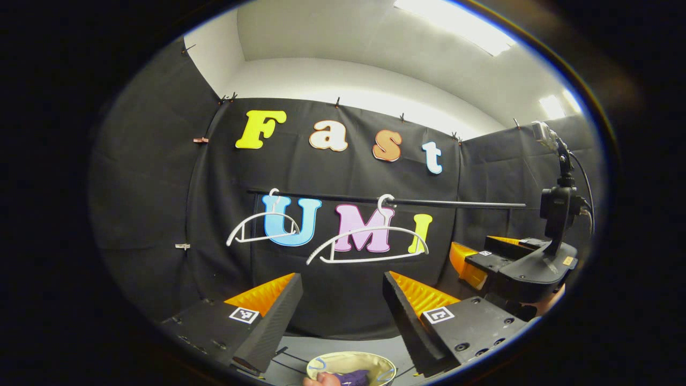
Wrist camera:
Q1. How far from the camera would you say the surface at x=277, y=110 is?
A1. about 92.0 centimeters

Q2. Estimate the distance between the camera and the surface at x=362, y=168.
A2. about 99.1 centimeters

Q3. From this vantage point, how far off is the surface at x=228, y=255?
A3. about 80.2 centimeters

